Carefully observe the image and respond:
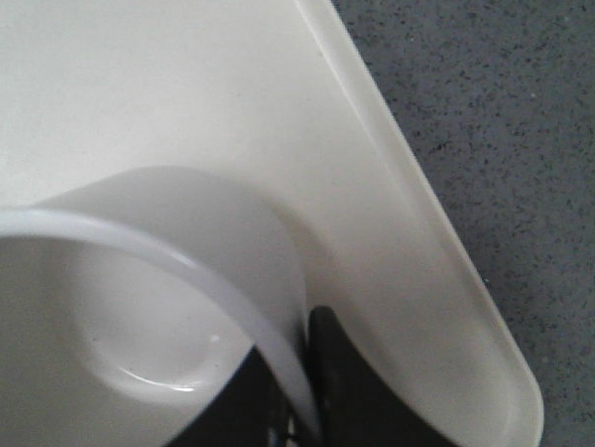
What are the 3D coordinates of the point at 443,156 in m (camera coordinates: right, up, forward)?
(0.066, 0.030, 0.220)

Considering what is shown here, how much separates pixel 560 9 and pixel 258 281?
0.687 feet

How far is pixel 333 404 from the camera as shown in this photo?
7.6 cm

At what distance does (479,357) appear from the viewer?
220 millimetres

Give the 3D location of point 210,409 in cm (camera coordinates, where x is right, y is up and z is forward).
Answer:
(-1.3, -2.8, 7.5)

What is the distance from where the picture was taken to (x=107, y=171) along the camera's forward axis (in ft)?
0.64

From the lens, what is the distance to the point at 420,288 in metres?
0.21

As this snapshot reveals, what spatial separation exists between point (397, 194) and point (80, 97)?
0.14 meters

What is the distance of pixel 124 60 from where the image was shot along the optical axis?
0.637 feet

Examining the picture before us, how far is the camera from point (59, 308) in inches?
6.18

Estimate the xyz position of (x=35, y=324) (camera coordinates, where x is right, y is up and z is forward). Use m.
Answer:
(-0.079, -0.030, 0.148)

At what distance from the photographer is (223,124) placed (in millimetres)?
201

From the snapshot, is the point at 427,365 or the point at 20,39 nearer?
the point at 20,39

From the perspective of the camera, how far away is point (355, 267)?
0.692ft

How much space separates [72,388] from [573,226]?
8.63 inches

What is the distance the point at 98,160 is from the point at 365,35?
0.12 meters

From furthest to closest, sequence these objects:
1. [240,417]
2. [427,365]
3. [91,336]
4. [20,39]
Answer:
[427,365], [20,39], [91,336], [240,417]

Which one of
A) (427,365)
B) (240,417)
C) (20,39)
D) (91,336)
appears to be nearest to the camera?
(240,417)

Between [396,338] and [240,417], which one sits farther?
[396,338]

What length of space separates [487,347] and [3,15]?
0.787 ft

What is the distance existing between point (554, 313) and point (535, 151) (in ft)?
0.25

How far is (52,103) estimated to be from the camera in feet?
0.62
